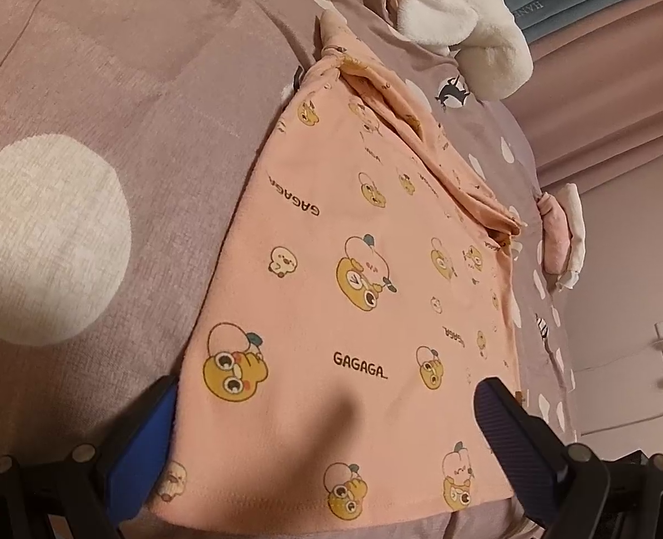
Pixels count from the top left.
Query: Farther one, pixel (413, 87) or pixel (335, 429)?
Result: pixel (413, 87)
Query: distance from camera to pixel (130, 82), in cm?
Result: 11.0
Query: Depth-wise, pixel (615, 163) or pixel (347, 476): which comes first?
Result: pixel (347, 476)
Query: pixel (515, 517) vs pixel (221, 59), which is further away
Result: pixel (515, 517)
